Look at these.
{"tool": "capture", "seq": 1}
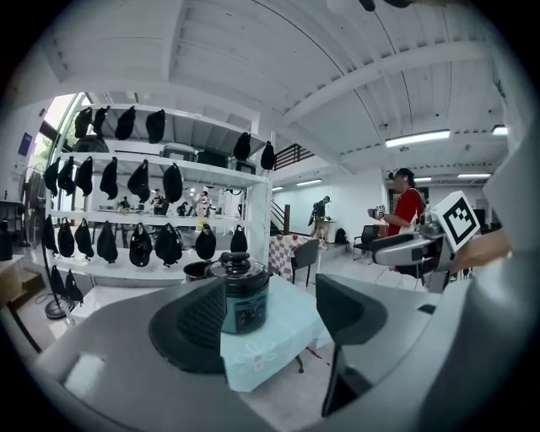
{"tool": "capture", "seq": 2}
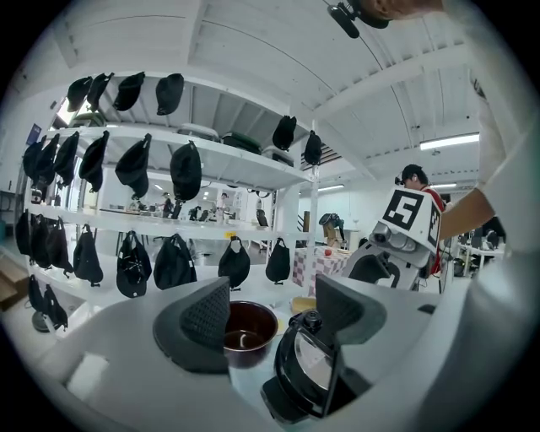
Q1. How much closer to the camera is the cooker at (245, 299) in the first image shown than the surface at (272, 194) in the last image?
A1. 1.08 meters

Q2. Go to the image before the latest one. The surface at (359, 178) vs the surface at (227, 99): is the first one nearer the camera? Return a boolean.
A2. false

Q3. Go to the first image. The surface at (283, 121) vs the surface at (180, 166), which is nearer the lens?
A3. the surface at (180, 166)

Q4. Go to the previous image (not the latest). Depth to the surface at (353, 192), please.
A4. ~3.89 meters

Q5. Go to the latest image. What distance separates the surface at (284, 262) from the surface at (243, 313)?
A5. ~0.35 meters

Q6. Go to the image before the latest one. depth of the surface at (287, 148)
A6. ~4.78 meters

